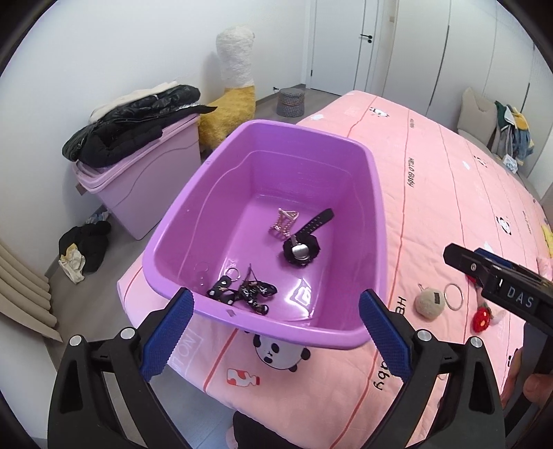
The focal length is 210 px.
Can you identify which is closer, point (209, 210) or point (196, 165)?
point (209, 210)

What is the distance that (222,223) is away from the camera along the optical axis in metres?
0.366

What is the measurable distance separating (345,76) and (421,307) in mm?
2960

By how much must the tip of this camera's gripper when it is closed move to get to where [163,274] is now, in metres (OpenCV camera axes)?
(-0.120, 0.011, 0.070)

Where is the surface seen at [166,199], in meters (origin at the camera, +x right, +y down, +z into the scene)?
(-0.604, -0.172, 1.034)

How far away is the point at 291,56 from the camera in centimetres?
202.8

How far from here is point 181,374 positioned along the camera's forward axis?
27.7cm

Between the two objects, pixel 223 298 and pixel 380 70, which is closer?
pixel 223 298

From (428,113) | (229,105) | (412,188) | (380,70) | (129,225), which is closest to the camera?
(412,188)

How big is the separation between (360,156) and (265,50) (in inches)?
88.39

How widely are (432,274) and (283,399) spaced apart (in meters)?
0.424

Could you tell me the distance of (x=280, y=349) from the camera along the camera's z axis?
0.308 metres

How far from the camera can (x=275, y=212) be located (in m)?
0.477

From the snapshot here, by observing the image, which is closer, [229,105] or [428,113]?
[229,105]

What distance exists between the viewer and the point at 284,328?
16.3 centimetres

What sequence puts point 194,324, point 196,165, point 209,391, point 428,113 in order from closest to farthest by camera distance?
point 209,391, point 194,324, point 196,165, point 428,113

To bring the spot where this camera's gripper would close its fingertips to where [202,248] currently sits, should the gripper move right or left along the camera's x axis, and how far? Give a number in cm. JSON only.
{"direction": "left", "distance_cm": 11.3}

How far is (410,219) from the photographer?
0.494 meters

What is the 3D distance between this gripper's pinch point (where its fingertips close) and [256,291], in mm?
236

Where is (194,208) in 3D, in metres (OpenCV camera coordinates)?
(-0.109, -0.030, 0.264)

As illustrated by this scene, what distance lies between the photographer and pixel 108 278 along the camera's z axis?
2.762ft

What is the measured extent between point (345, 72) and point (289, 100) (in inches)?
49.56

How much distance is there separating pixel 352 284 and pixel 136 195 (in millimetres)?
987

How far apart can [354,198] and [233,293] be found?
0.878ft

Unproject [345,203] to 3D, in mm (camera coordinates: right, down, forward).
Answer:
(137, -56, 410)

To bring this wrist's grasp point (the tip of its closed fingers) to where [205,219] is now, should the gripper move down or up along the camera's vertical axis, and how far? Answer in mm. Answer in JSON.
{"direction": "up", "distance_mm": 52}

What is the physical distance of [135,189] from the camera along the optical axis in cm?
81.2
